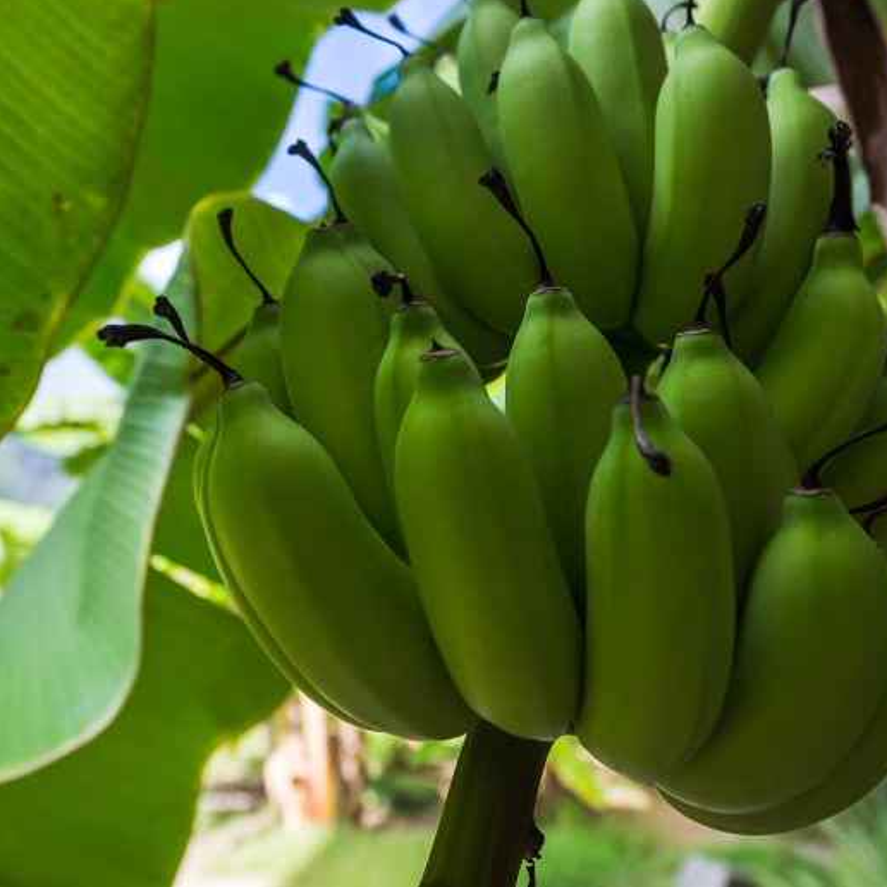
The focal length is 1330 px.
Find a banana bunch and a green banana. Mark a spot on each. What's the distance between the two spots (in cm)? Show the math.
Banana bunch: pixel (593, 420), depth ≈ 33.7 cm
Green banana: pixel (557, 397), depth ≈ 33.8 cm
Gap in the image plane ≈ 1.1 cm
Depth gap = 33.8 − 33.7 = 0.1 cm
Distance = √(gap in the image plane² + depth gap²) = √(1.1² + 0.1²) = 1.1 cm
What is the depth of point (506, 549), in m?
0.310
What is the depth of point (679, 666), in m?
0.307
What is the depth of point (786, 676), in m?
0.318
